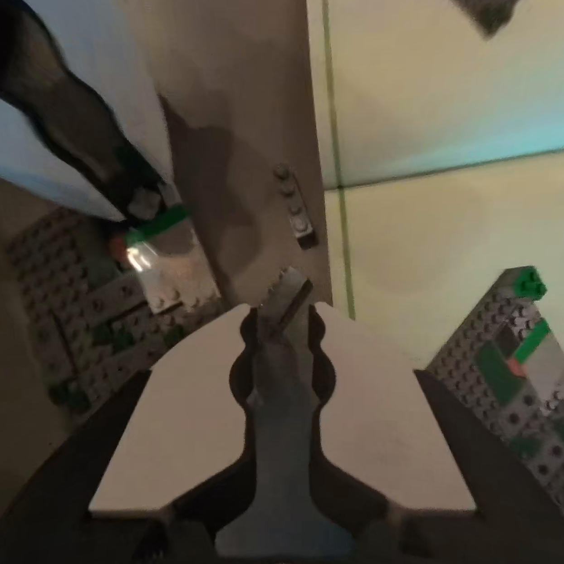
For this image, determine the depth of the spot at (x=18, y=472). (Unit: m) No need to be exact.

0.17 meters

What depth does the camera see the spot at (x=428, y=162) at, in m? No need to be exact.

0.15 meters

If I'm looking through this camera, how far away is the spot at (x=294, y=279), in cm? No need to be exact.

16 centimeters

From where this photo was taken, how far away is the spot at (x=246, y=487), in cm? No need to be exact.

7 centimeters

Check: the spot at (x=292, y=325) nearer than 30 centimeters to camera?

yes

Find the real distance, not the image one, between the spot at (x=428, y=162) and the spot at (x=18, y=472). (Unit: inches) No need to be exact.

9 inches

